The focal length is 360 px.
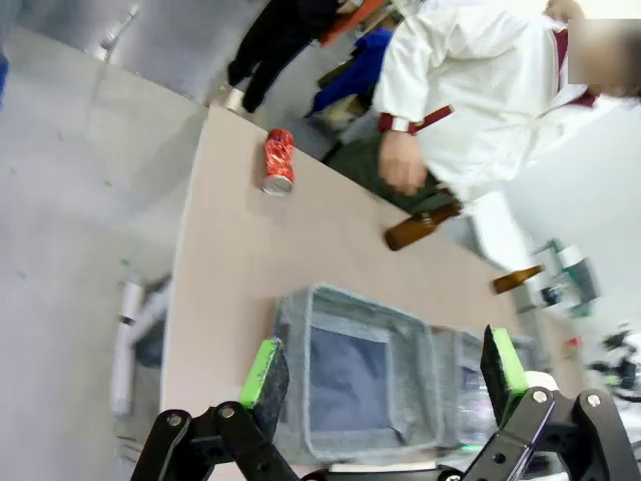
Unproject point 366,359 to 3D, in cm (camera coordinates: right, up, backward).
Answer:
(7.7, -19.0, -58.6)

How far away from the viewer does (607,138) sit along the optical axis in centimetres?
223.7

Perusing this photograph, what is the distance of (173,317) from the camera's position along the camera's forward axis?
421 millimetres

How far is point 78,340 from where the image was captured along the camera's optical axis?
0.974 meters

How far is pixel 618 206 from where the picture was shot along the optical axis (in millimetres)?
2478

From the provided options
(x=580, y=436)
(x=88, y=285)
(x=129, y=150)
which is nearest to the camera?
(x=580, y=436)

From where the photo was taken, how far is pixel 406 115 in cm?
67.4

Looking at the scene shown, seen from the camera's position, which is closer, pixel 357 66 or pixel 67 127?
pixel 67 127

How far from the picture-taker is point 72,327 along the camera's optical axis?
0.974 meters

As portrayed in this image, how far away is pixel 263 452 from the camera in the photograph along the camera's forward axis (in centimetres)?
8.0

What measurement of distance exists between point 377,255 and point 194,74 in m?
1.660

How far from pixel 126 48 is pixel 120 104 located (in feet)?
1.397

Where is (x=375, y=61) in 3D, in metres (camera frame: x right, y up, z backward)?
(0.325, 1.092, -1.951)

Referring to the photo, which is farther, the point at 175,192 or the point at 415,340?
the point at 175,192

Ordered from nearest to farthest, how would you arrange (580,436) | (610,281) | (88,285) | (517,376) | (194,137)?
1. (580,436)
2. (517,376)
3. (88,285)
4. (194,137)
5. (610,281)

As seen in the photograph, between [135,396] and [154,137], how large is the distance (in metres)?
1.098

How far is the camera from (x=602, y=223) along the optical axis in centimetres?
263.8

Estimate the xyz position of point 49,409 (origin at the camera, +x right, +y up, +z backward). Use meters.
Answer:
(-0.835, -0.504, -0.814)

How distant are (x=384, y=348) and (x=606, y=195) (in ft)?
10.285

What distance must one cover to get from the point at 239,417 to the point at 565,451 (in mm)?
99

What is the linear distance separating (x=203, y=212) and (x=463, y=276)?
2.706 feet

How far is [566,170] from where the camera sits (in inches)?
101.46
